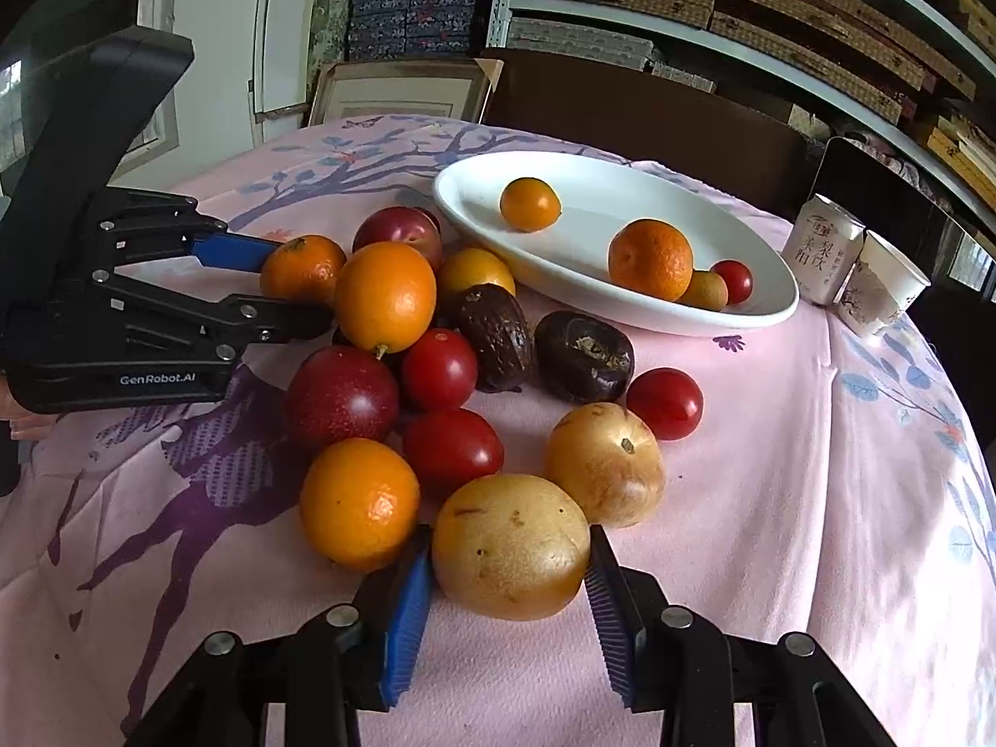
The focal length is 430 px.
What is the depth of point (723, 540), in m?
0.142
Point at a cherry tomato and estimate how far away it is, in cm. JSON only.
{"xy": [665, 398], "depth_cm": 15.7}
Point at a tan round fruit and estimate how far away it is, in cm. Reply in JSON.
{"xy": [510, 542], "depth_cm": 9.9}
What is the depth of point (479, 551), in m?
0.099
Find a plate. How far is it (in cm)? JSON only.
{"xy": [541, 267], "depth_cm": 17.8}
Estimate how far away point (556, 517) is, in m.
0.105
